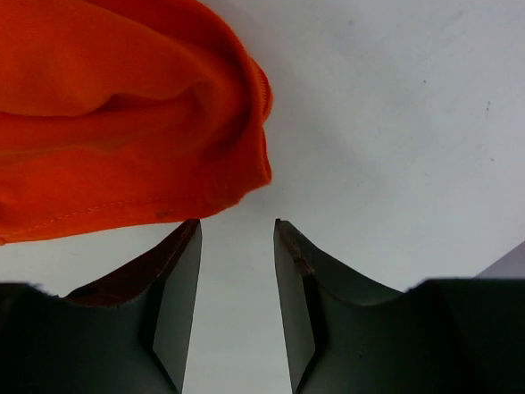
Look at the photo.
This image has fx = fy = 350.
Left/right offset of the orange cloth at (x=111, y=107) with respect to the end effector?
From here, 0.043 m left.
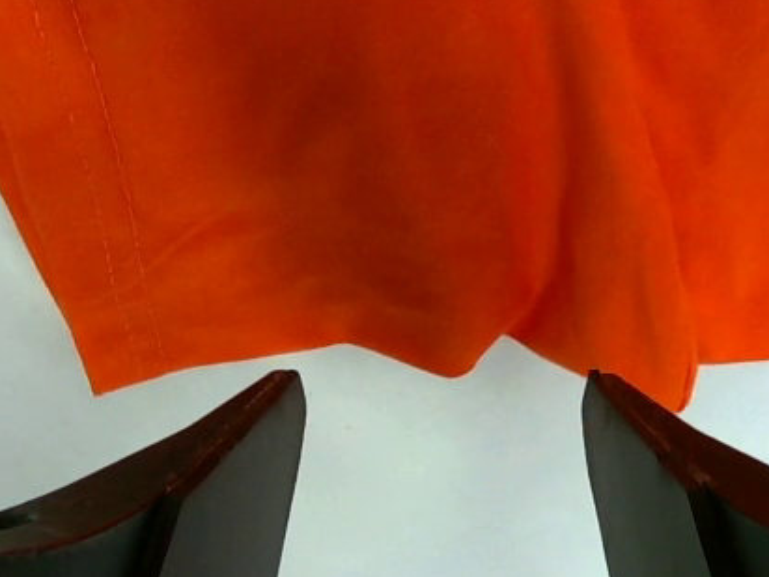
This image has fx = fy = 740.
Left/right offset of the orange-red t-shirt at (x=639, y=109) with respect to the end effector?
From here, 0.043 m right.
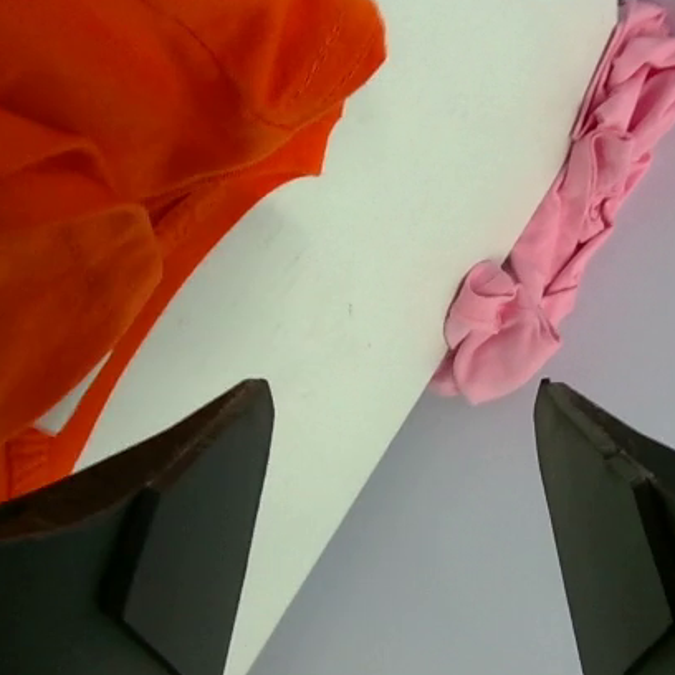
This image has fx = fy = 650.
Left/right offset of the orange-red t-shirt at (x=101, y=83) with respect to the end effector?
From here, 0.057 m left.
